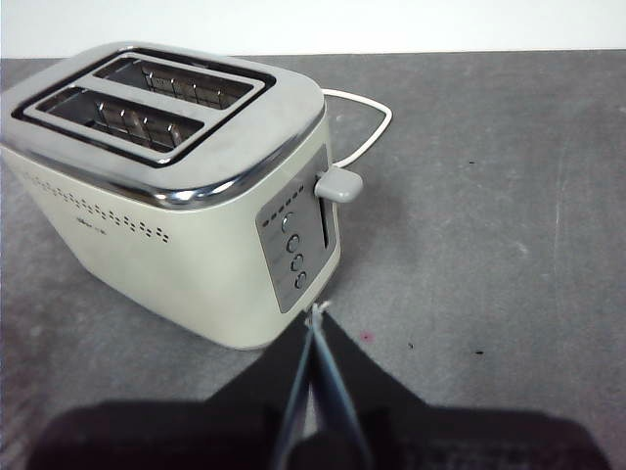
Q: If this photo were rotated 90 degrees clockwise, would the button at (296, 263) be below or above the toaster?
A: below
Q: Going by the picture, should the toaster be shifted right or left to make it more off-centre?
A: left
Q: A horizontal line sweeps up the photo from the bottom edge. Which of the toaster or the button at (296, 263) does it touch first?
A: the button
